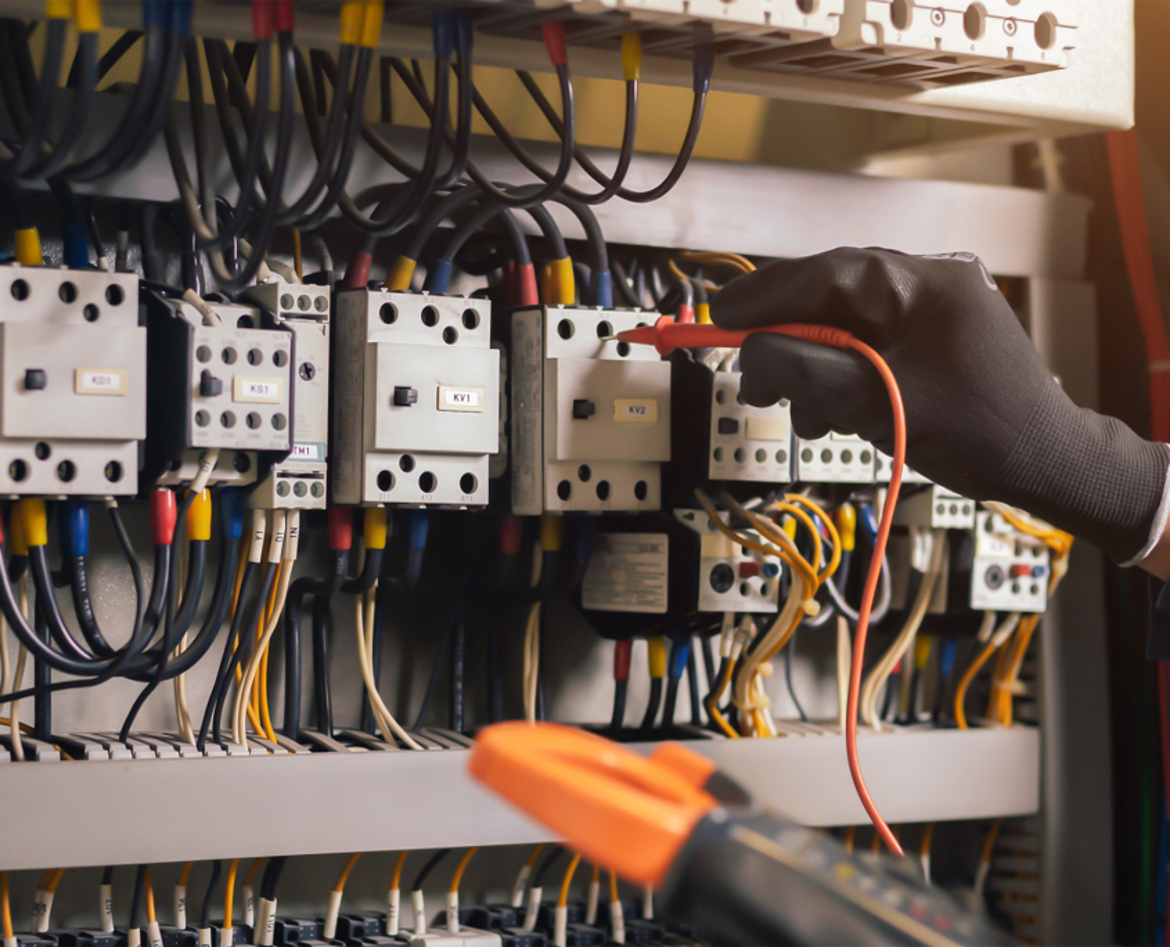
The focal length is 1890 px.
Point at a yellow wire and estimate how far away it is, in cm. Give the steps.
Location: (967, 684)
Edge pixels: (956, 722), (987, 644)
Span in pixels = sqrt((987 - 956)^2 + (722 - 644)^2) = 84 px
Real span: about 3.6 cm
Depth = focal length * real span / span in pixels = 1890 * 3.6 / 84 = 81.0 cm
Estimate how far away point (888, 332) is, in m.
0.638
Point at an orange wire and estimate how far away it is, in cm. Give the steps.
Location: (870, 590)
Edge pixels: (882, 839), (886, 366)
Span in pixels = sqrt((886 - 882)^2 + (839 - 366)^2) = 473 px
Real span: about 15.1 cm
Depth = focal length * real span / span in pixels = 1890 * 15.1 / 473 = 60.3 cm
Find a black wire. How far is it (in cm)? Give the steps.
Location: (789, 677)
Edge pixels: (792, 633), (802, 720)
Span in pixels = sqrt((802 - 792)^2 + (720 - 633)^2) = 88 px
Real span: about 3.7 cm
Depth = focal length * real span / span in pixels = 1890 * 3.7 / 88 = 79.5 cm
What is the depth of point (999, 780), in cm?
78.4
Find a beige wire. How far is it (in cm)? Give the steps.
Location: (903, 634)
Edge pixels: (864, 720), (945, 532)
Span in pixels = sqrt((945 - 864)^2 + (720 - 532)^2) = 205 px
Real span: about 8.5 cm
Depth = focal length * real span / span in pixels = 1890 * 8.5 / 205 = 78.4 cm
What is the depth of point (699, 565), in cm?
70.8
